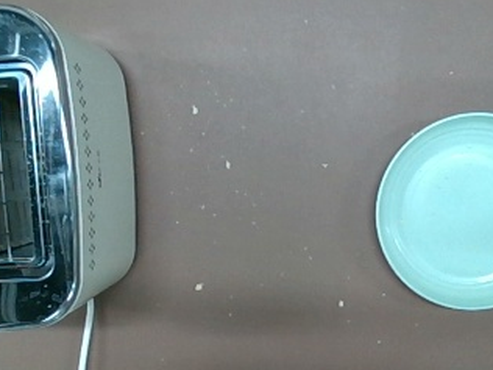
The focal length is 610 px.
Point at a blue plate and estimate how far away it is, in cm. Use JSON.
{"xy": [475, 197], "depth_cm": 61.9}
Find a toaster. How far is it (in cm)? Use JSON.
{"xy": [35, 96], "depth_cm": 44.9}
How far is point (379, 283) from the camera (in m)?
0.640
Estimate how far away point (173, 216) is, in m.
0.639
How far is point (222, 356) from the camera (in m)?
0.656
